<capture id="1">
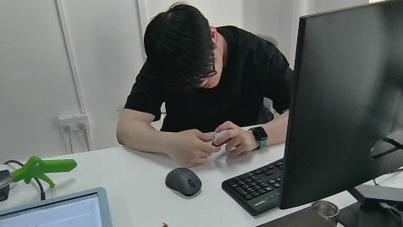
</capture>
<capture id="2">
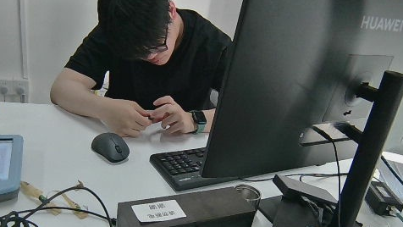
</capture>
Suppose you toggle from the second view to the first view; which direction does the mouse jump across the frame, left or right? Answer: Right.
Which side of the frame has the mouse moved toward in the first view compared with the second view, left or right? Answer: Right.
